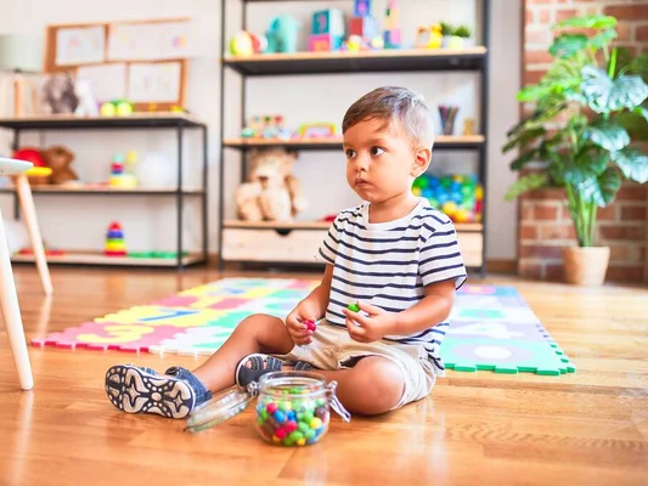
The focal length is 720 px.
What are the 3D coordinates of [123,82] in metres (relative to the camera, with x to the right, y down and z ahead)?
(-1.05, -0.84, 3.74)

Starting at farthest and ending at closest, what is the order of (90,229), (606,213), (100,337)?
(90,229) → (606,213) → (100,337)

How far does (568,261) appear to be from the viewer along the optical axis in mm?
2989

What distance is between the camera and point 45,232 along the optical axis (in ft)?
12.7

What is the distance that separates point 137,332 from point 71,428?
0.72m

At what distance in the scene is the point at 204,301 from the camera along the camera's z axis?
2.25 m

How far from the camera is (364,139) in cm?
111

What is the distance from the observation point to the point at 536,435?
996 millimetres

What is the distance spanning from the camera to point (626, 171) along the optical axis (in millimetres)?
2728

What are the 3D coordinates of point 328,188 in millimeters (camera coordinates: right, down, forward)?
(24, -271, 3613)

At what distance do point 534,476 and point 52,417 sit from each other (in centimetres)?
67

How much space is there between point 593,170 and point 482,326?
3.93 feet

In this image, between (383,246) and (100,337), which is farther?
(100,337)

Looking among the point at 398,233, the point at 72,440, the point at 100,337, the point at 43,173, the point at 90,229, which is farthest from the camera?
the point at 90,229

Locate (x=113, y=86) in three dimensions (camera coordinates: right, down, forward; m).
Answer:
(-1.10, -0.82, 3.75)

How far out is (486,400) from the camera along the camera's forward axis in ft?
3.87

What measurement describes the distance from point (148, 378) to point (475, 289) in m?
1.82

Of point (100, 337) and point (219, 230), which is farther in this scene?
point (219, 230)

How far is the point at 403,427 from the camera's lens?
3.37 feet

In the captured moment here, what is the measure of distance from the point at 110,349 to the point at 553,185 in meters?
2.15

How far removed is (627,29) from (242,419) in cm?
280

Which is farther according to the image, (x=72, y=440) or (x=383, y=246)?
(x=383, y=246)

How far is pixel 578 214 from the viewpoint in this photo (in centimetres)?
299
